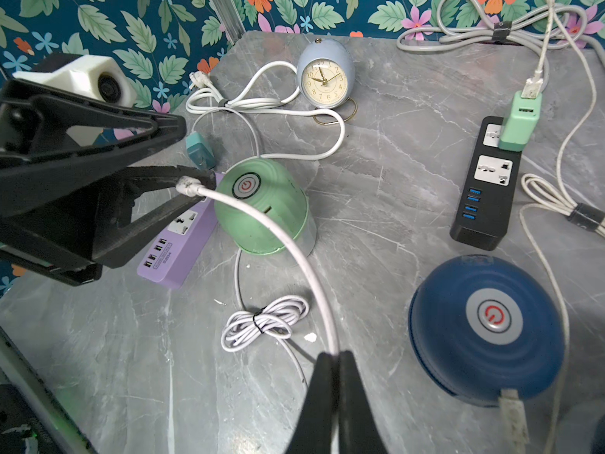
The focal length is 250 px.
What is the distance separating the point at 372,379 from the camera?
0.242 metres

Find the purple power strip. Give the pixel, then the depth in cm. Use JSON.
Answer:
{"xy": [177, 244], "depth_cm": 35.5}

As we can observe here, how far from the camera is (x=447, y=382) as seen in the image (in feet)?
0.451

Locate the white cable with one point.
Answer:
(288,244)

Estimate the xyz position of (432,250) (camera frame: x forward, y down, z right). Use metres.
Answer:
(0.276, 0.025, 0.149)

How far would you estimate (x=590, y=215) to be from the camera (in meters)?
0.230

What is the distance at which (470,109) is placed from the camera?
1.125 feet

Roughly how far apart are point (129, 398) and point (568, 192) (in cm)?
54.2

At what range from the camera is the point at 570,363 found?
19.8 cm

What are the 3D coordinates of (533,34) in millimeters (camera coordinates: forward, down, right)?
(355, -282, 363)

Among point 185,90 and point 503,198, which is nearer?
point 503,198

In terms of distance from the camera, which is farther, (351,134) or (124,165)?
(351,134)

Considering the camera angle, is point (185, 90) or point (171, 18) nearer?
point (171, 18)

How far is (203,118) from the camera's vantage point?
0.529 meters

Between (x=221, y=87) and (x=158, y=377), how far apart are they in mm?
511

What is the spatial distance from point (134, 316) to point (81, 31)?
483 millimetres

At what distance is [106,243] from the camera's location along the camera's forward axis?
0.543 feet

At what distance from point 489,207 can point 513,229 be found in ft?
0.143

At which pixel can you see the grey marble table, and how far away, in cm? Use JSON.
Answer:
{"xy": [386, 252], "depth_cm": 29.2}

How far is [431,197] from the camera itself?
0.304 m
